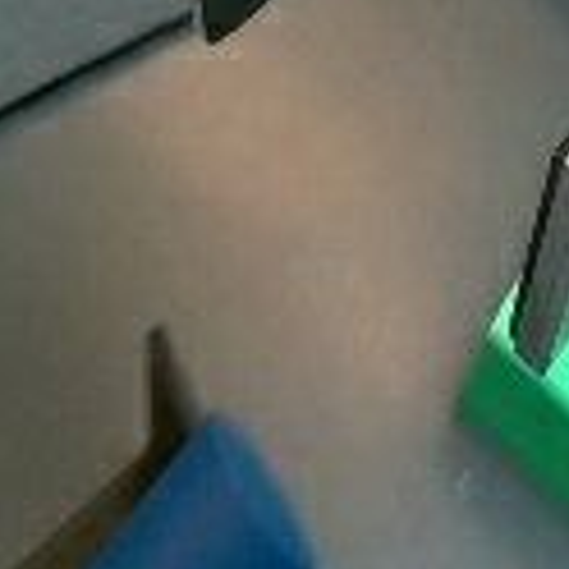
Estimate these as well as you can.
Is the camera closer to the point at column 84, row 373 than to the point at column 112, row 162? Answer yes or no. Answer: Yes.
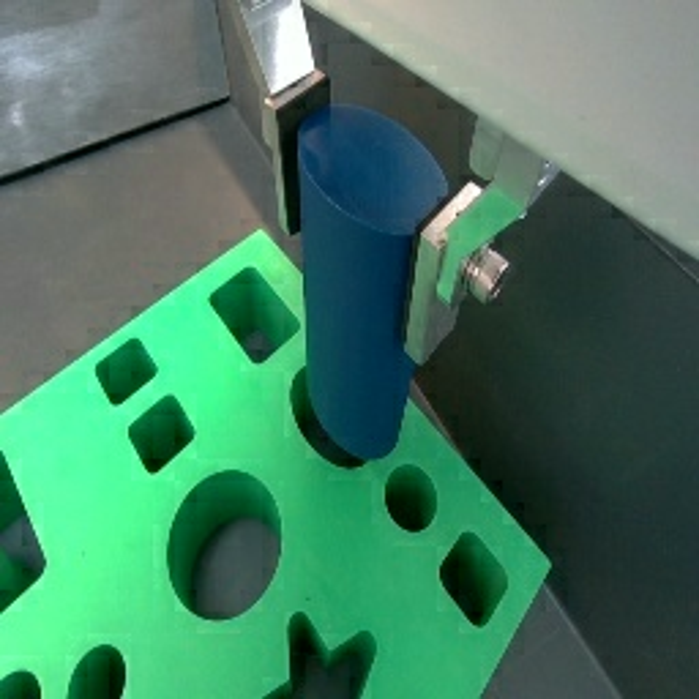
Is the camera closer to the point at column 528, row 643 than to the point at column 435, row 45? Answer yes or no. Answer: No.
